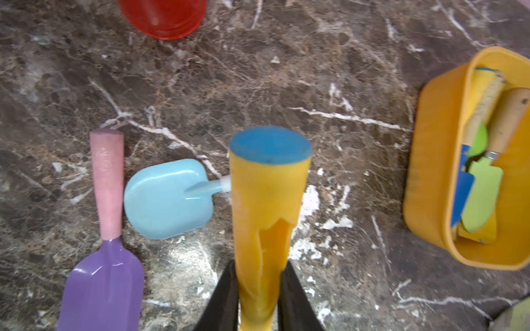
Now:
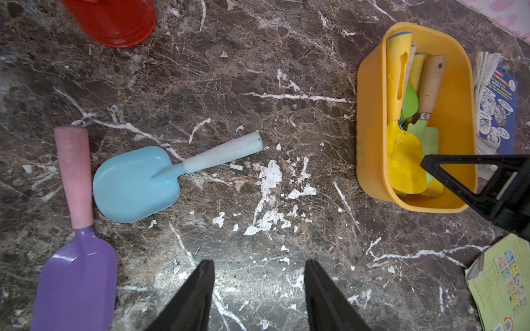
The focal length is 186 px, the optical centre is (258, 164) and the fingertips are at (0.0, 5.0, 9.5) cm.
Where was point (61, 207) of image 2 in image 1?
[90, 212]
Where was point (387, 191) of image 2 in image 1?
[443, 235]
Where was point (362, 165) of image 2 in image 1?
[415, 203]
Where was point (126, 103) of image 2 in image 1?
[164, 105]
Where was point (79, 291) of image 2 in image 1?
[104, 303]
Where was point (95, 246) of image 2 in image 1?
[121, 257]
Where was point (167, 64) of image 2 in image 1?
[213, 64]
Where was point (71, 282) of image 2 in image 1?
[97, 291]
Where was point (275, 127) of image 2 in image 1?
[320, 150]
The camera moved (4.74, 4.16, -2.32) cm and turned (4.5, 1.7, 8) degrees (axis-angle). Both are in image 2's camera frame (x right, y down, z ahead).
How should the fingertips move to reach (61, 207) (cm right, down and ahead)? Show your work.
Match in image 1: (90, 212)
Lens distortion: small
With the camera's turn undone = (90, 212) rotated by (-4.5, -1.7, -8) degrees = (84, 254)
Shift in y = 254 − 207 = 47 px
Pixels from centre = 254 − 164 = 90 px
Depth = (focal length × move down − pixels from centre × move ahead) ÷ shift = (186 × 4.16 − 90 × (-2.32)) ÷ 47 = (773.76 − (-208.8)) ÷ 47 = 982.56 ÷ 47 = 20.9 cm
Right of the camera ≈ -22.2 cm
Down from the camera ≈ 4.6 cm
From the fingertips = (right, down, depth) − fingertips = (-22.2, 4.6, 20.9) − (0.0, 5.0, 9.5) = (-22.2, -0.4, 11.4) cm
If I closed now, would that point be between the fingertips? no
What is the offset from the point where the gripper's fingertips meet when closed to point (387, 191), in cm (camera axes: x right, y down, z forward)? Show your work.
Match in image 1: (443, 235)
Lens distortion: small
With the camera's turn undone = (443, 235) rotated by (-4.5, -1.7, -8) degrees = (446, 223)
Shift in x = 446 − 387 = 59 px
Pixels from centre = 446 − 258 = 188 px
Depth = (focal length × move right − pixels from centre × move ahead) ÷ shift = (186 × 4.74 − 188 × (-2.32)) ÷ 59 = (881.64 − (-436.16)) ÷ 59 = 1317.8 ÷ 59 = 22.3 cm
Right of the camera ≈ 15.5 cm
Down from the camera ≈ 3.0 cm
From the fingertips = (right, down, depth) − fingertips = (15.5, 3.0, 22.3) − (0.0, 5.0, 9.5) = (15.5, -2.0, 12.8) cm
If I closed now, would that point be between the fingertips? no
